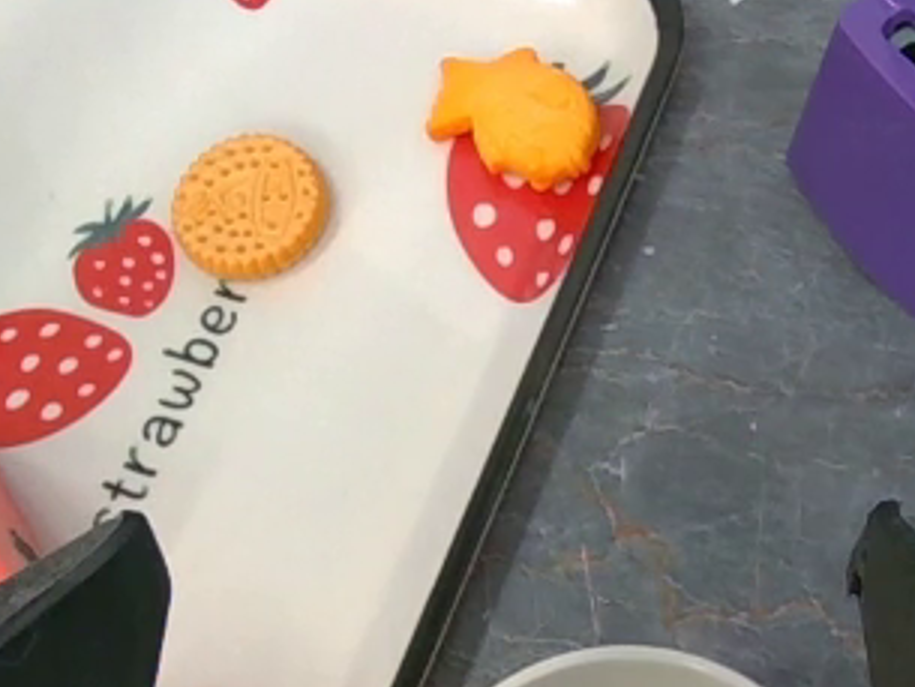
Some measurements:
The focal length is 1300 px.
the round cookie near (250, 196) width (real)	4.6 centimetres
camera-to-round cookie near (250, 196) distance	39.2 centimetres
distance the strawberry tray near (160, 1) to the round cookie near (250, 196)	9.8 centimetres
